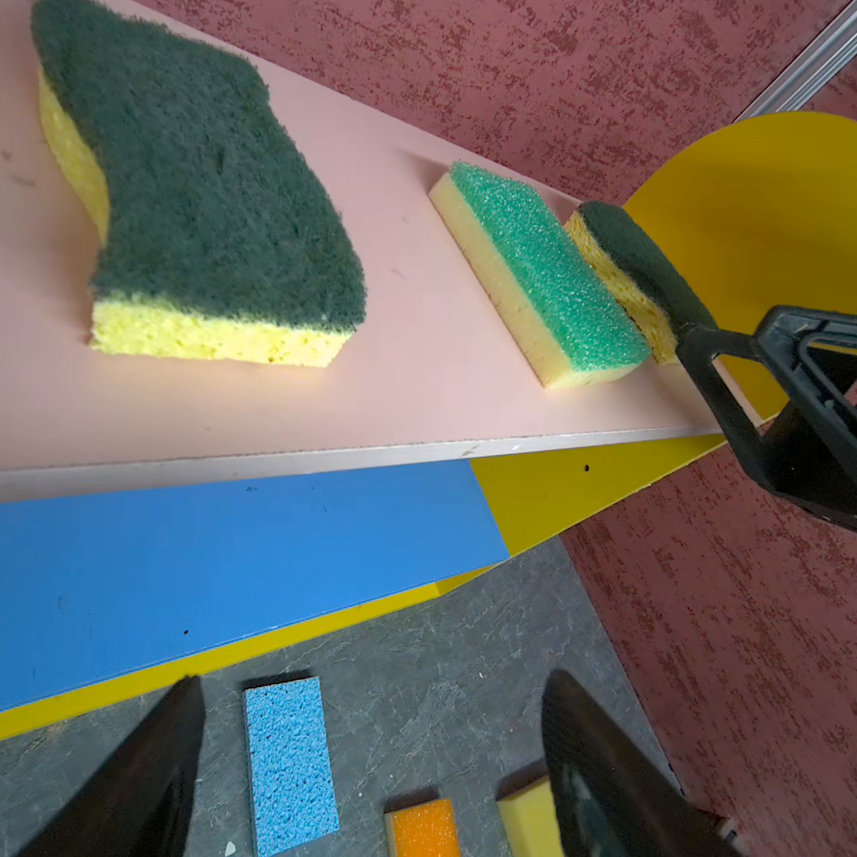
Towing the blue sponge @ (286, 727) and the green sponge @ (228, 272) away from the lens together, is the blue sponge @ (286, 727) the trailing one? no
If the camera had to dodge the green sponge @ (228, 272), which way should it dodge, right or left? right
To centre the green sponge @ (228, 272) in view, should the wrist camera pan right or left? left
